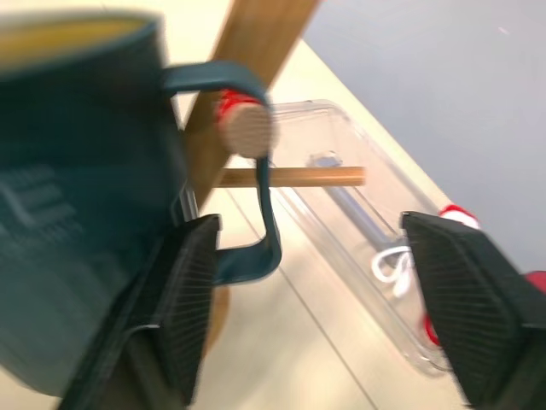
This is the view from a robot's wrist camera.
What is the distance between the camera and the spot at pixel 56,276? roughly 2.8 inches
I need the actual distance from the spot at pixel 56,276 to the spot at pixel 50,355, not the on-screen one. roughly 1.4 inches
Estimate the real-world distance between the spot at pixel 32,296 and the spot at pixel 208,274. roughly 1.5 inches
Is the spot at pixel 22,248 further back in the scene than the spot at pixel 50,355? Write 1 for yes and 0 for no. 0
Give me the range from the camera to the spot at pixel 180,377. roughly 2.6 inches
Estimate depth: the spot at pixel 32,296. roughly 2.9 inches
